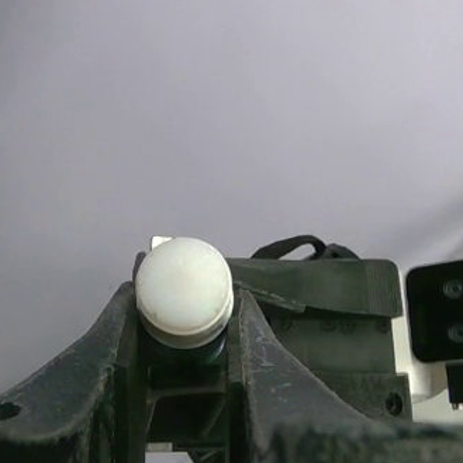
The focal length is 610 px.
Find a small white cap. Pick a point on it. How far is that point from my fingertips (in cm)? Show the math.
Where the fingertips would meet: pixel (194, 297), depth ≈ 14.9 cm
Small white cap: pixel (182, 282), depth ≈ 11.0 cm
Ahead = object depth − fingertip depth = 11.0 − 14.9 = -3.9 cm
Right of the fingertips ≈ -0.1 cm
Down from the fingertips ≈ -0.7 cm
Straight-line distance = √(ahead² + right² + down²) = √((-3.9)² + (-0.1)² + (-0.7)²) = 4.0 cm
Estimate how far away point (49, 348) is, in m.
0.841
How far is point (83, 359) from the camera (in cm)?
9.7
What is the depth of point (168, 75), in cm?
73.6
